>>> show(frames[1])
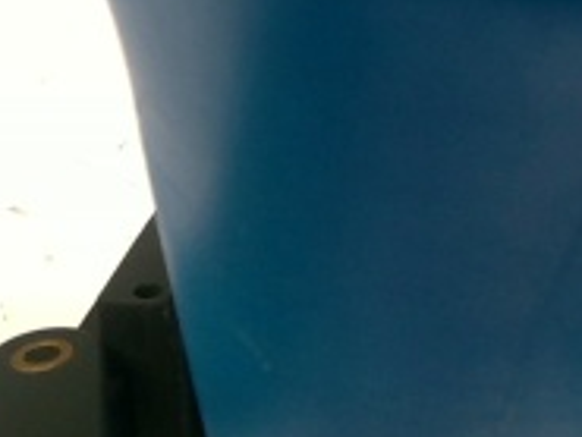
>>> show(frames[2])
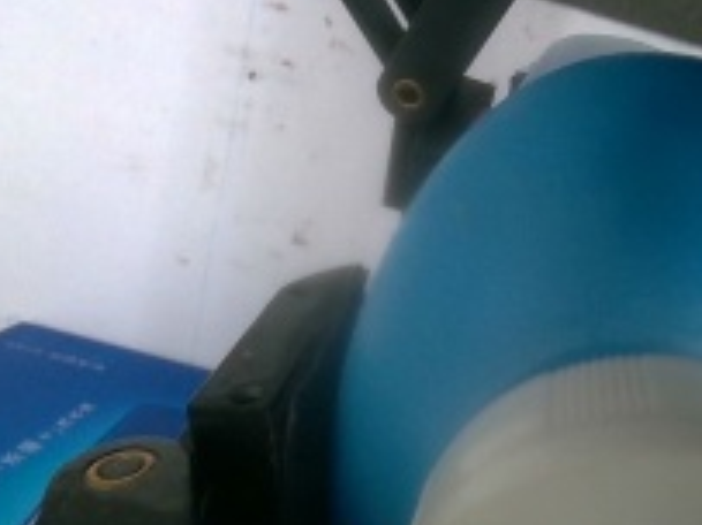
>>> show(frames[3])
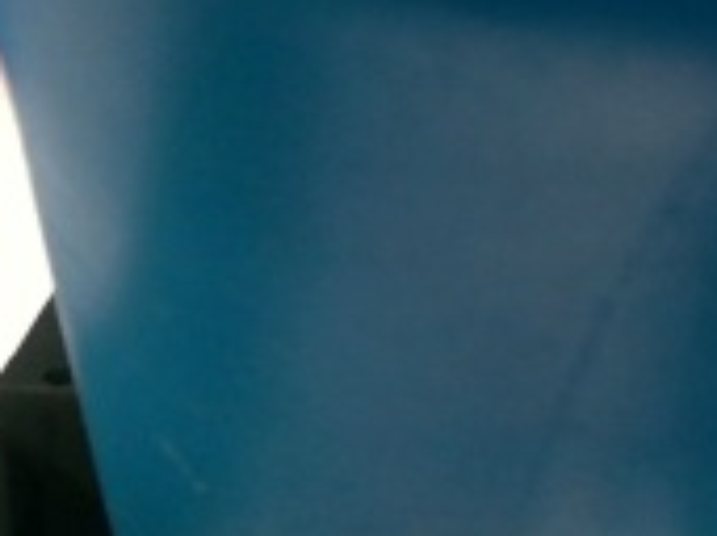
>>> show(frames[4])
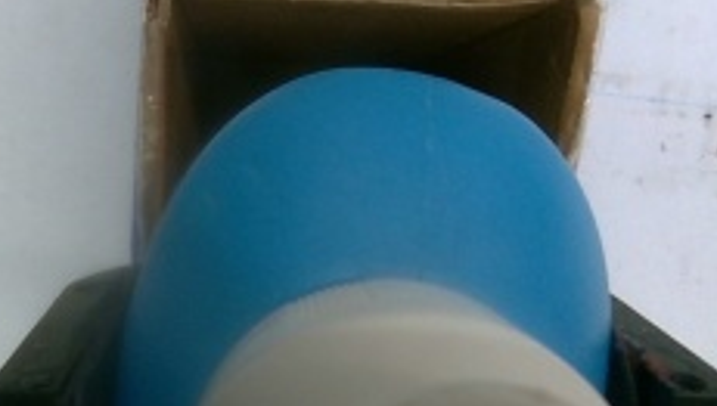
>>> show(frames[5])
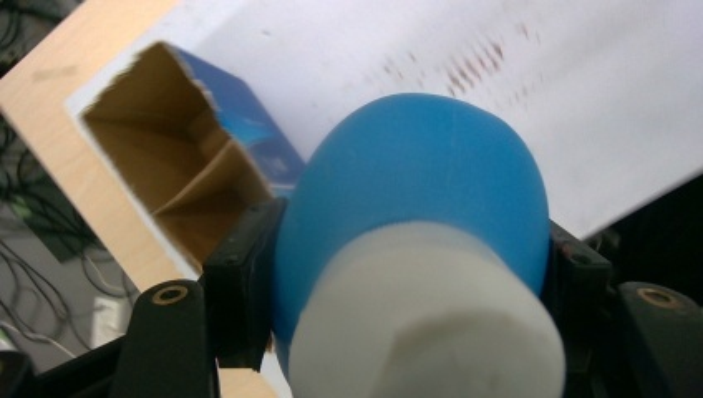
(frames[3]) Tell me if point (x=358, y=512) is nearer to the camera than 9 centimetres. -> Yep
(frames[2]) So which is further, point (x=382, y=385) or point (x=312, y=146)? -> Point (x=312, y=146)
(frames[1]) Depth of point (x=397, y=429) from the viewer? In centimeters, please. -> 6.3 centimetres
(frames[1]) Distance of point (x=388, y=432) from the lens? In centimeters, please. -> 6.4 centimetres
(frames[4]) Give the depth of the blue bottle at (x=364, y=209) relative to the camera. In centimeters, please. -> 7.4 centimetres
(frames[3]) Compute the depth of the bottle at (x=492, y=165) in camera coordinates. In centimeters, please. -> 4.2 centimetres
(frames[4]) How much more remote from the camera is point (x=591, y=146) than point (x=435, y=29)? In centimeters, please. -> 15.4 centimetres
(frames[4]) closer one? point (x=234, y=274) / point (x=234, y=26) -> Point (x=234, y=274)
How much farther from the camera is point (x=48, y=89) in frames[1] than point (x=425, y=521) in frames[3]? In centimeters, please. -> 18.9 centimetres
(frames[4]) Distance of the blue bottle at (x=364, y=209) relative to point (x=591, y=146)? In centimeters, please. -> 28.9 centimetres
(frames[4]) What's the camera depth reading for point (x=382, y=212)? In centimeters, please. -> 7.4 centimetres
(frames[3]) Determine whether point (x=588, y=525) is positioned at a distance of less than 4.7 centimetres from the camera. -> Nope
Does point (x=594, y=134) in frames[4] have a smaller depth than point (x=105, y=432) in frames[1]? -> Nope
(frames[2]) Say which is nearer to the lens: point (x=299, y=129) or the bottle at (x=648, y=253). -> The bottle at (x=648, y=253)
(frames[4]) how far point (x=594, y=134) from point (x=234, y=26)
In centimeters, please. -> 20.5 centimetres
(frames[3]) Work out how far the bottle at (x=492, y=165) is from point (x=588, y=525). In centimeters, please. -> 3.1 centimetres
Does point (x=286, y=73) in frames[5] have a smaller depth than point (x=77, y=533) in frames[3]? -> Nope
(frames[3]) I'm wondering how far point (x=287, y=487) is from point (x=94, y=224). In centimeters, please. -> 2.2 centimetres
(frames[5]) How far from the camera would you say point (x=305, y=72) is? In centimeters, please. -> 42.7 centimetres
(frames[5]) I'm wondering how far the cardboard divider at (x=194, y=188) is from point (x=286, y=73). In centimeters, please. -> 19.7 centimetres
